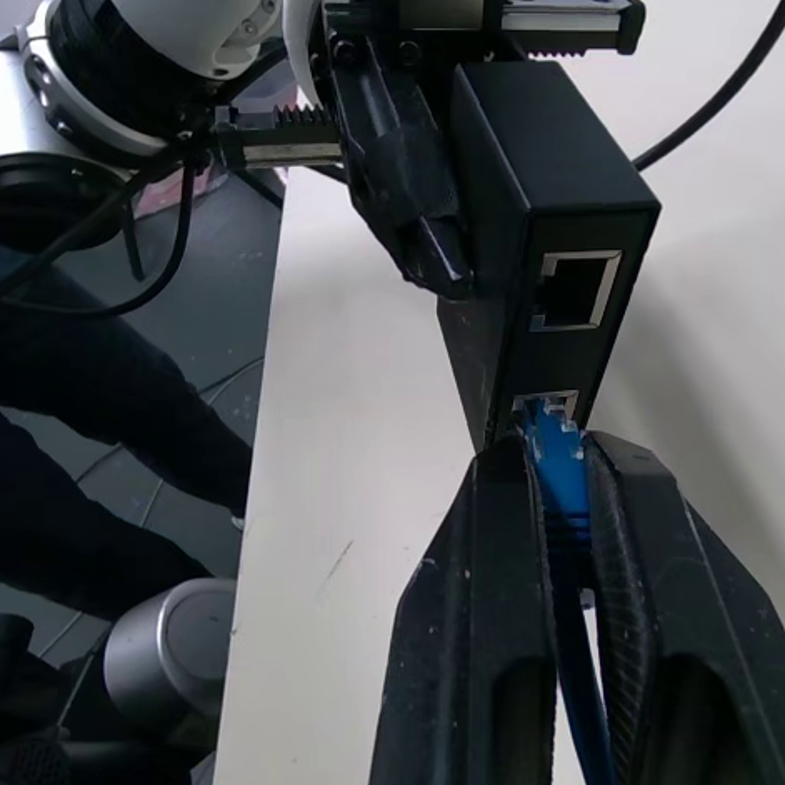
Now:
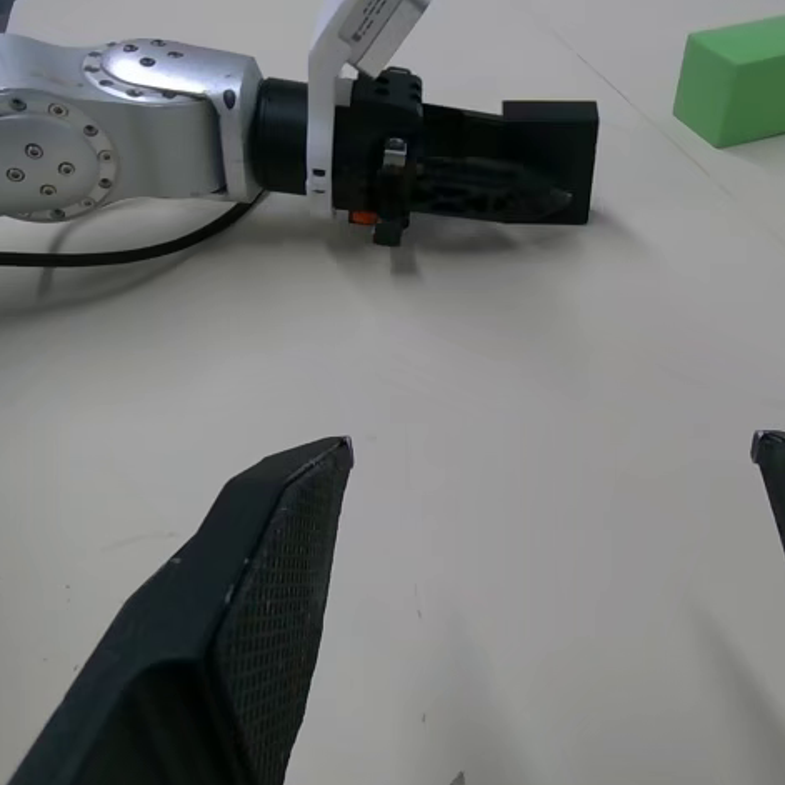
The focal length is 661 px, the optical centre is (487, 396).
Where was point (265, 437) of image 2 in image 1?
hidden
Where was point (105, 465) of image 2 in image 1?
[429, 437]
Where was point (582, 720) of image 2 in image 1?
out of view
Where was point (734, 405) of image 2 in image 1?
out of view
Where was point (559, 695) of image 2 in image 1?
out of view
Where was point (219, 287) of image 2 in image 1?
hidden
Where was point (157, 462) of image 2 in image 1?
hidden
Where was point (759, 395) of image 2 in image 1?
out of view
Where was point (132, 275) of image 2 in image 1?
hidden
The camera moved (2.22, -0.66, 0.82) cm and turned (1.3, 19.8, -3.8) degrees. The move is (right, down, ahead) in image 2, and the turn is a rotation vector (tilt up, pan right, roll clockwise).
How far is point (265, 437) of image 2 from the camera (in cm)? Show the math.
Same point in image 1: hidden, so can't triangulate
Depth by eye ≈ 23.1 cm
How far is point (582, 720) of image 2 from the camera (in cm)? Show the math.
Same point in image 1: out of view, so can't triangulate
Depth by eye ≈ 17.2 cm
